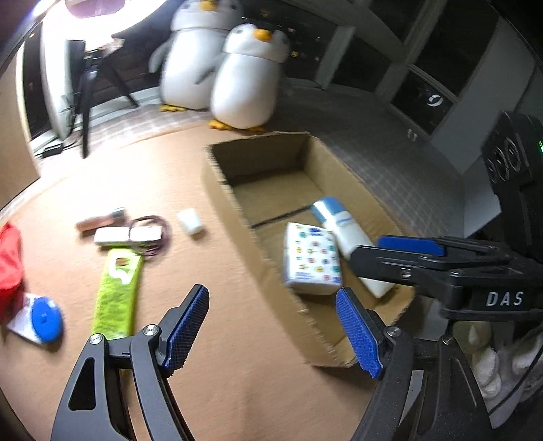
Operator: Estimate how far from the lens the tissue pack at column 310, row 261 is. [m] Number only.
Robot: 0.204
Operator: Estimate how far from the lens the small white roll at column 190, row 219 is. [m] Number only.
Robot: 0.221
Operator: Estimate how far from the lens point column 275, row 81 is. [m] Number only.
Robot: 0.292
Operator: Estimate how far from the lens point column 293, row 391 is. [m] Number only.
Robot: 0.160
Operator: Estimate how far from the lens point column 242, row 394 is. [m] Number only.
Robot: 0.149
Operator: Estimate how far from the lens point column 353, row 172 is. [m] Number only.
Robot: 0.392
